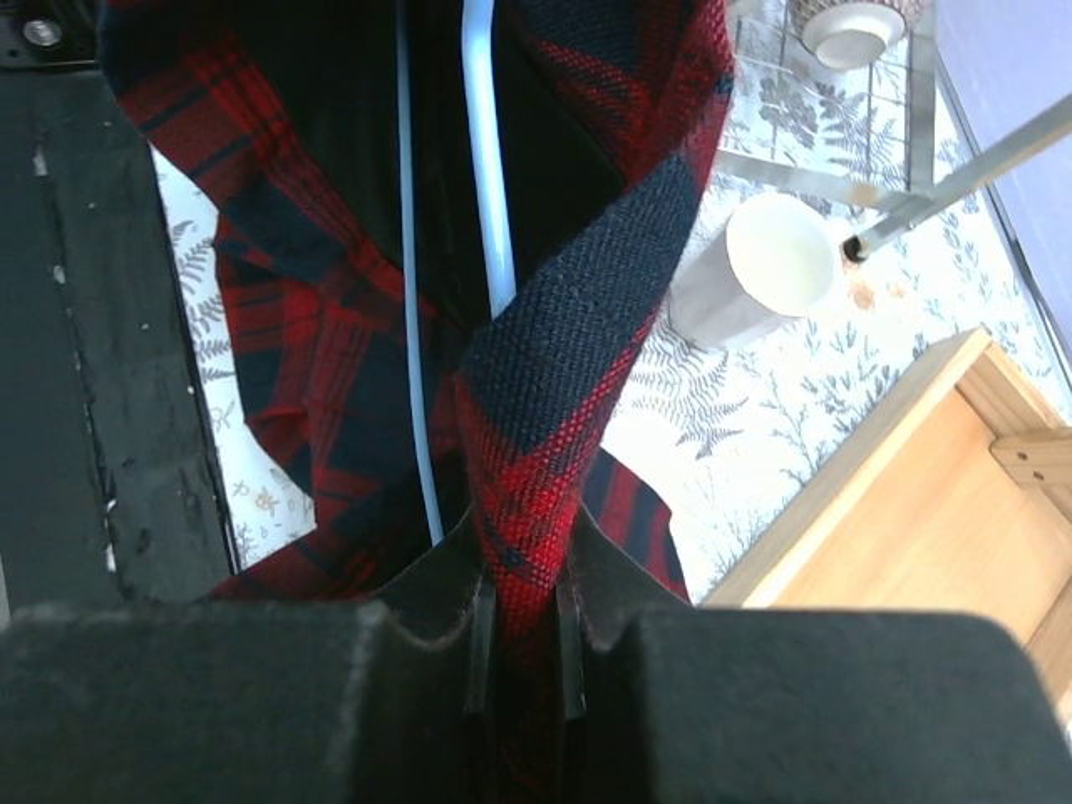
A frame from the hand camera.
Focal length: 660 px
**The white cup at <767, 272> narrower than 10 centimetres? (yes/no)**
yes

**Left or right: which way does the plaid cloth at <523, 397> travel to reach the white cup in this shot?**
right

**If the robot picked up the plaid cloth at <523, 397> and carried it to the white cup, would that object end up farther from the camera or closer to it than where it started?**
farther

